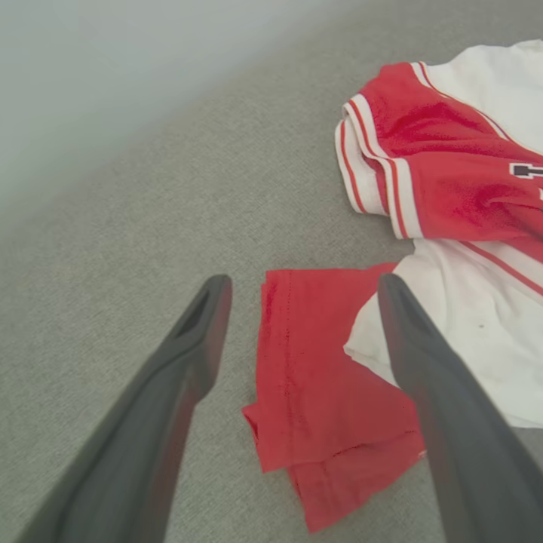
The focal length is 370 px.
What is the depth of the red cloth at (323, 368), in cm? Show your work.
Physical size: about 14.4 cm
Edges: (308, 270), (347, 513)
Size in pixels = sqrt((347 - 308)^2 + (513 - 270)^2) = 246 px
Depth = focal length * physical size / size in pixels = 370 * 14.4 / 246 = 21.7 cm
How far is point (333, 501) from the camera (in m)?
0.200
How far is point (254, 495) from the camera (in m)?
0.211
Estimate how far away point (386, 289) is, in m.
0.097
